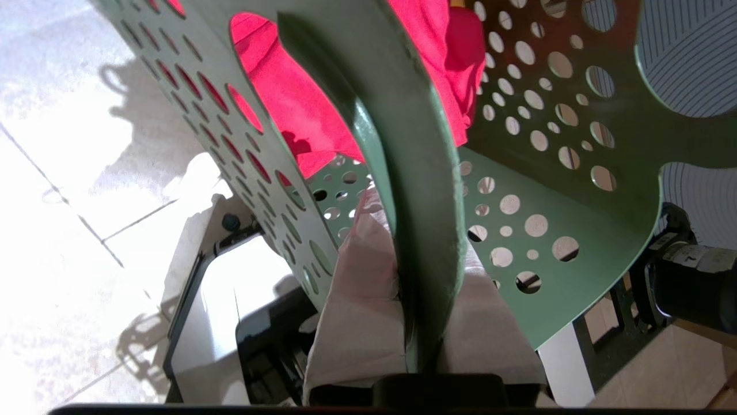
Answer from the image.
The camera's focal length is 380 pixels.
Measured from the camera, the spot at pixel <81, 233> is 62.2 cm away.
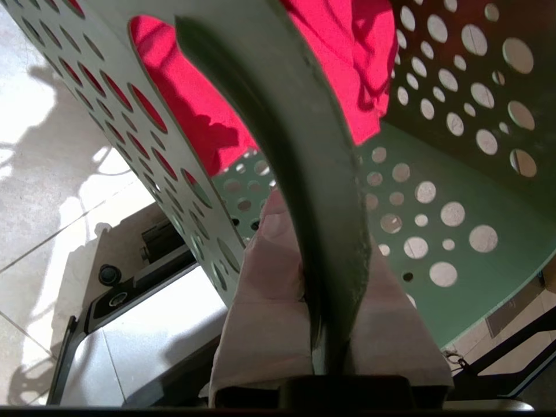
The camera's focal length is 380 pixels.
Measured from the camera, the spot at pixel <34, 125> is 55.5 cm away.
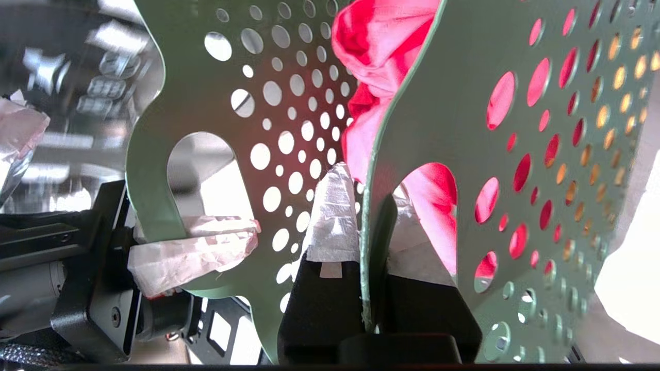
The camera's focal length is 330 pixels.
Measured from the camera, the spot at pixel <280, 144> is 22.4 cm away.
